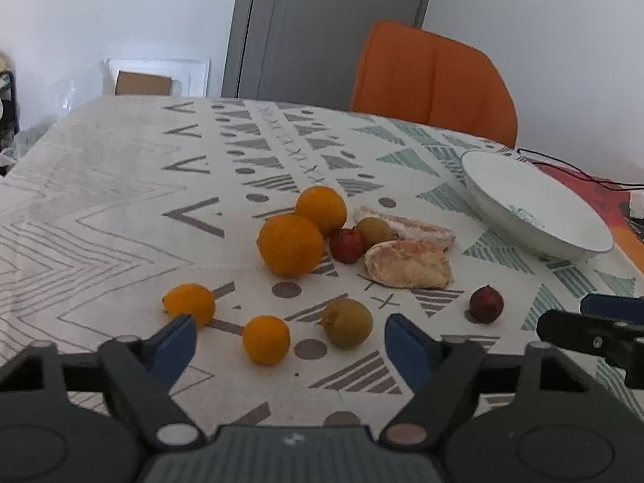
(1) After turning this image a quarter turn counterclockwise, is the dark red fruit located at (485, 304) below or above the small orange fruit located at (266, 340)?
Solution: Above
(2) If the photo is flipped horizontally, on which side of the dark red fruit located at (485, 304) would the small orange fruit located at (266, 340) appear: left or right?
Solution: Right
